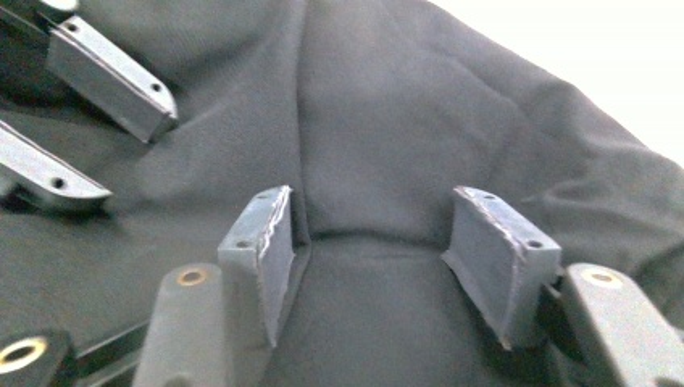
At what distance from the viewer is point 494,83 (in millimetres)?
147

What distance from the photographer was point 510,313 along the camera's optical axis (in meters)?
0.073

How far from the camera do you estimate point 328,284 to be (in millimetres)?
101

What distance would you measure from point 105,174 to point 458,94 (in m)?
0.135

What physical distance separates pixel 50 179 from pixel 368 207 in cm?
9.5

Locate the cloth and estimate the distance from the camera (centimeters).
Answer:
(387,121), 13.5 centimeters

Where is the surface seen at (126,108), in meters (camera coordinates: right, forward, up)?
(-0.062, 0.101, 0.024)

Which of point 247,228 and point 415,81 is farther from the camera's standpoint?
point 415,81

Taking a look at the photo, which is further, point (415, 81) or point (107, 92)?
point (415, 81)

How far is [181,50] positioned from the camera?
0.128 m

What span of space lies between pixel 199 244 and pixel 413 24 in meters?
0.135

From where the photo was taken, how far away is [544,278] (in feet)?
0.228

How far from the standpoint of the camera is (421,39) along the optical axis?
160mm

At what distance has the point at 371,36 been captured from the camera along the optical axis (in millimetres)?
156

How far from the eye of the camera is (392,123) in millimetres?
134

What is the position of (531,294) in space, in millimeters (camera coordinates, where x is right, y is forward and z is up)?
(39, 71, -21)

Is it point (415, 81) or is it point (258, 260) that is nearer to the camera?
point (258, 260)

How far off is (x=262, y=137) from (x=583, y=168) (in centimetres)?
10.6
